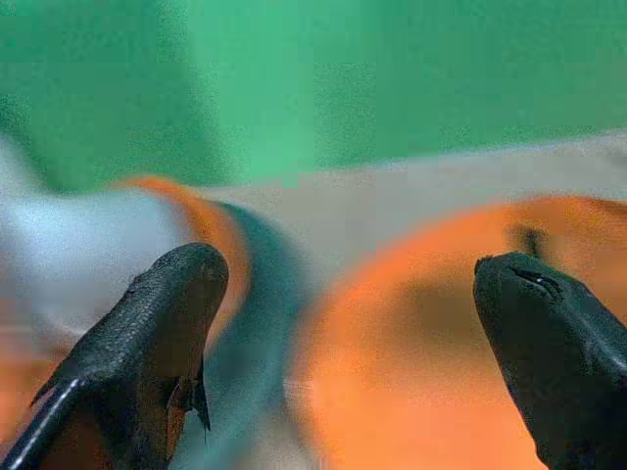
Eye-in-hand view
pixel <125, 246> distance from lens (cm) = 21
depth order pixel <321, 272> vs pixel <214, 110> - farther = pixel <214, 110>
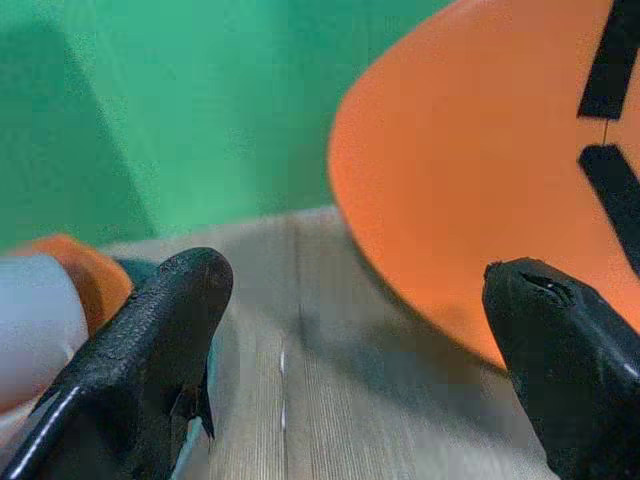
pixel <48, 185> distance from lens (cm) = 35
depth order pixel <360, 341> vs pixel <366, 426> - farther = pixel <360, 341>
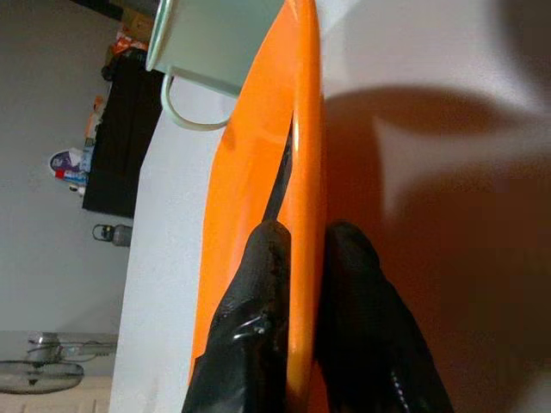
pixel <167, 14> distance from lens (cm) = 21
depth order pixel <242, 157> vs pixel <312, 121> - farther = pixel <242, 157>
